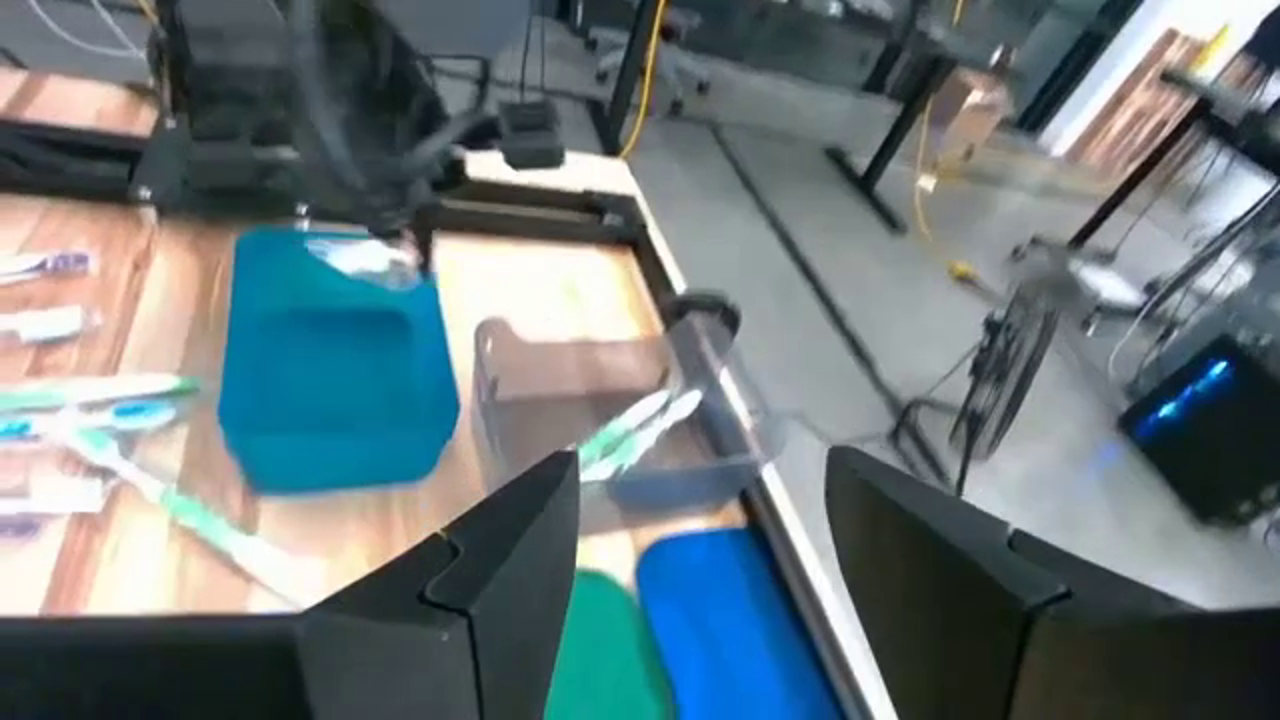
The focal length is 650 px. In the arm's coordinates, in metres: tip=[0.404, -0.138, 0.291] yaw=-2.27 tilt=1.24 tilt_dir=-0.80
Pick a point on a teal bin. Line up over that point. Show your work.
Teal bin: at (341, 389)
Going straight down, the gripper lands: below the picture
Error right in the picture ≈ -0.159 m
Error up in the picture ≈ 0.259 m
Picture right, in the arm's axes = (cos(yaw), sin(yaw)) = (cos(-2.27), sin(-2.27)) = (-0.644, -0.765)
Picture up, in the arm's axes = (-sin(yaw), cos(yaw)) = (0.765, -0.644)
Move = error right × picture right + error up × picture up = -0.159 × (-0.644, -0.765) + 0.259 × (0.765, -0.644) = (0.301, -0.045) m
Target = tip + move = (0.404, -0.138) + (0.301, -0.045) = (0.705, -0.183) m
Distance to move = √(0.301² + (-0.045)²) = 0.304 m
Lined up to begin with (within 0.02 m)? 0.304 ≥ 0.02, so no
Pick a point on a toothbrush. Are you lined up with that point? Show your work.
Toothbrush: at (261, 559)
Going straight down, the gripper lands: below the picture
Error right in the picture ≈ -0.155 m
Error up in the picture ≈ 0.127 m
Picture right, in the arm's axes = (cos(yaw), sin(yaw)) = (cos(-2.27), sin(-2.27)) = (-0.644, -0.765)
Picture up, in the arm's axes = (-sin(yaw), cos(yaw)) = (0.765, -0.644)
Move = error right × picture right + error up × picture up = -0.155 × (-0.644, -0.765) + 0.127 × (0.765, -0.644) = (0.197, 0.037) m
Target = tip + move = (0.404, -0.138) + (0.197, 0.037) = (0.601, -0.101) m
Distance to move = √(0.197² + 0.037²) = 0.200 m
Lined up (within 0.02 m)? 0.200 ≥ 0.02, so no
